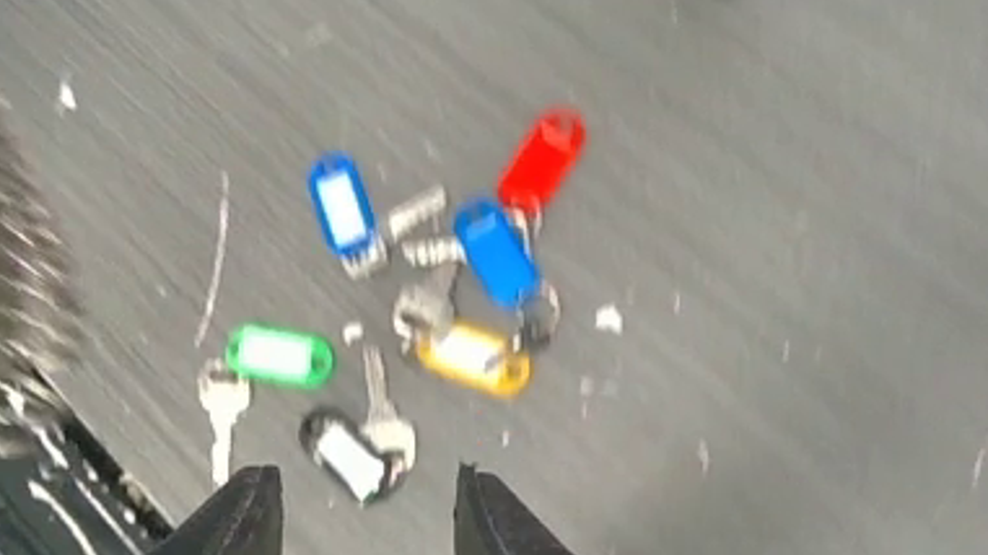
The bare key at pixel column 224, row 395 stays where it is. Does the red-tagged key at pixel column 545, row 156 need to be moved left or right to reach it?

left

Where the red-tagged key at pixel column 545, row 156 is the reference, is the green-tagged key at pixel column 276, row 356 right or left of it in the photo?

left

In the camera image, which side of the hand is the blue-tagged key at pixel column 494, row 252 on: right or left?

right

